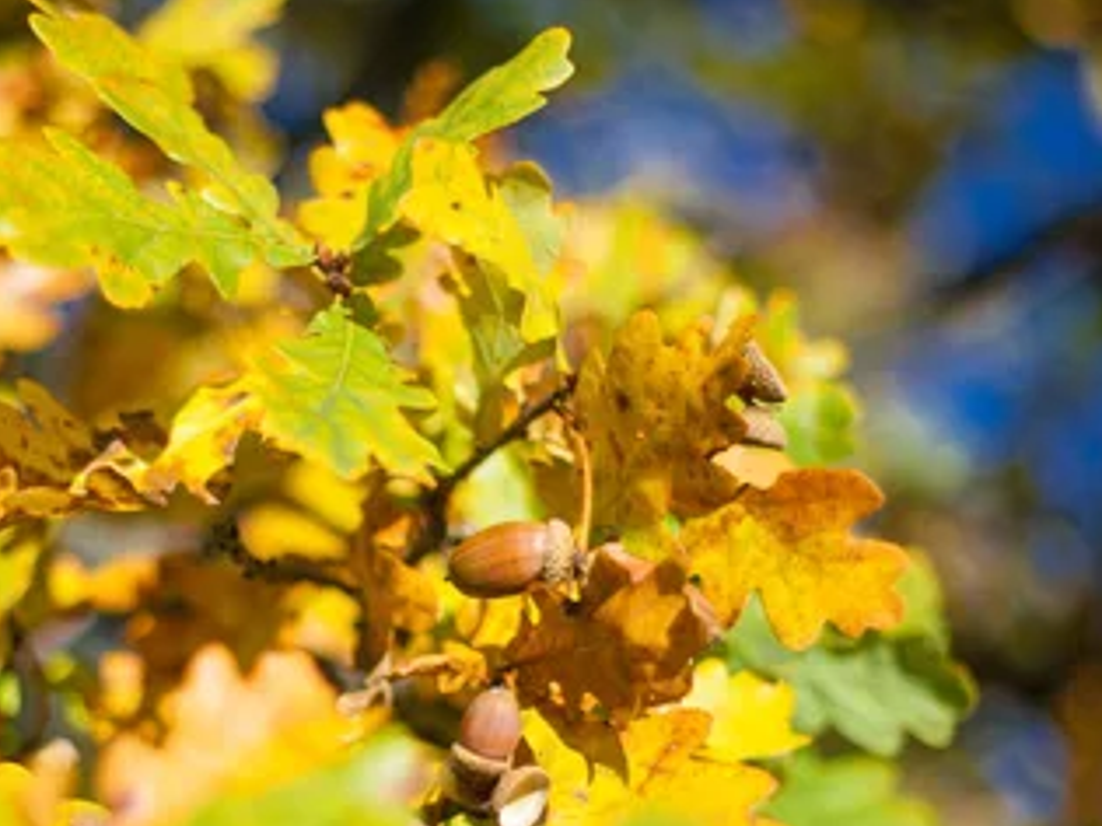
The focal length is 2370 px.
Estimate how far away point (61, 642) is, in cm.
63.0
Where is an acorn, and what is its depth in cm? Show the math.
Pixel: (516, 558)
Opposite edges: (453, 568), (578, 551)
Span in pixels = √((578 − 453)² + (568 − 551)²) = 126 px
Physical span ≈ 2.7 cm
Depth = focal length × physical span ÷ span in pixels = 2370 × 2.7 ÷ 126 = 50.8 cm
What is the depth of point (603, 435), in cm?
50.5
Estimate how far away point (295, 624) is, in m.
0.582
